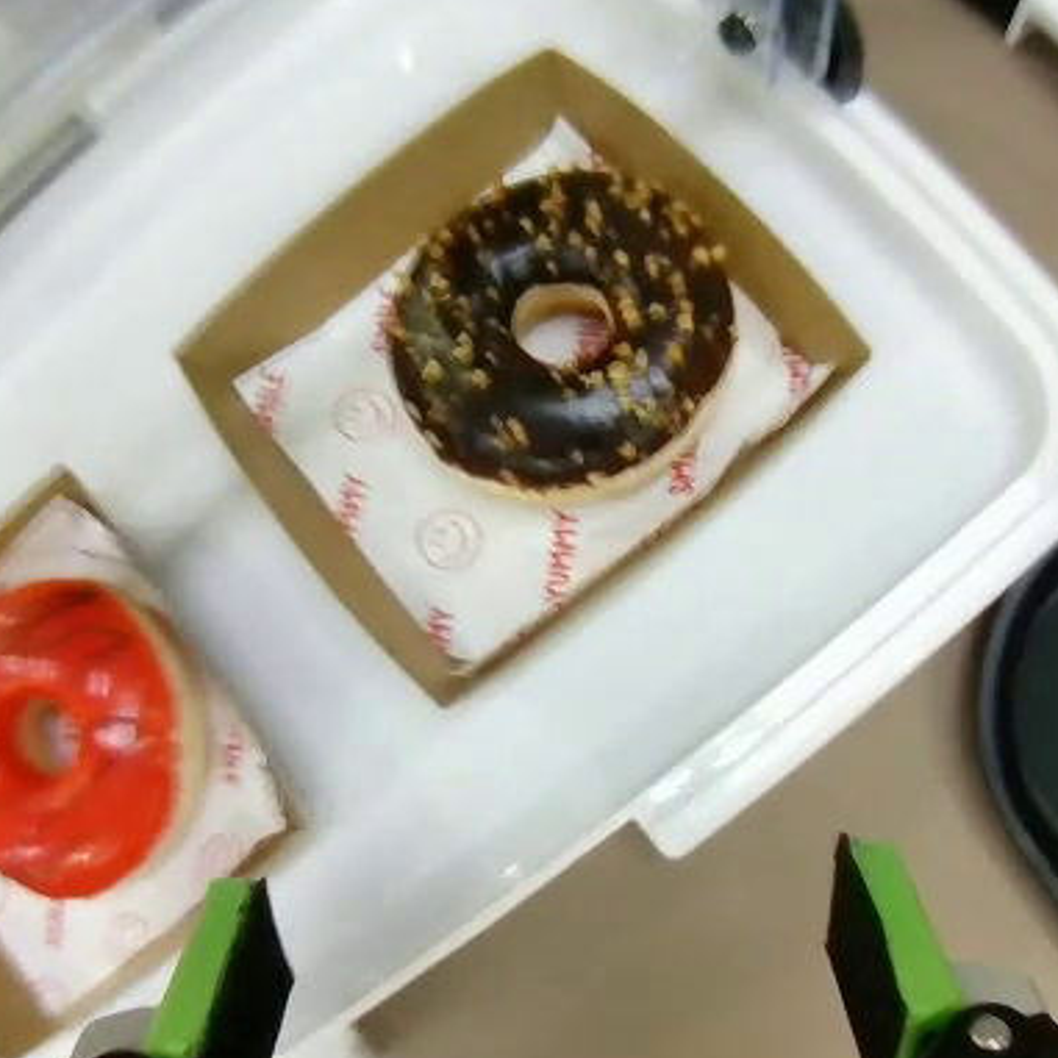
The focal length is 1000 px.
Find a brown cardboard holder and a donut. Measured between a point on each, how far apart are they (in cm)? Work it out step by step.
Brown cardboard holder: at (492, 129), depth: about 27.2 cm
Donut: at (578, 240), depth: about 24.9 cm
Difference across the image: about 5.1 cm
Depth difference = 27.2 - 24.9 = 2.3 cm
Total distance = sqrt(difference across the image^2 + depth difference^2) = sqrt(5.1^2 + 2.3^2) = 5.6 cm
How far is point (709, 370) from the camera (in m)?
0.24
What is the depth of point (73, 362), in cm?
31.5
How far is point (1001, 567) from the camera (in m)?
0.24
